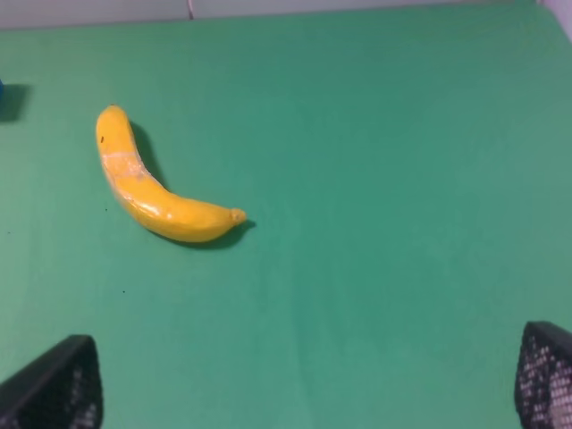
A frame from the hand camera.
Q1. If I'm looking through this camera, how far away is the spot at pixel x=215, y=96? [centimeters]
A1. About 54.8 centimeters.

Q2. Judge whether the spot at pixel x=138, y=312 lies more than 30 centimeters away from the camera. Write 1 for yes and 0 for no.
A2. 1

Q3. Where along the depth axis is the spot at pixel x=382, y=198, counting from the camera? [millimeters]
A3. About 451 millimeters.

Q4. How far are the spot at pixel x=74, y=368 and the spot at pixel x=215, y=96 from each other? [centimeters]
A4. About 46.9 centimeters.

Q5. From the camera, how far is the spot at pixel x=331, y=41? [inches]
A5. About 23.9 inches.

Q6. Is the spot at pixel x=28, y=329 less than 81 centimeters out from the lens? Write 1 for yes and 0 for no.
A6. 1

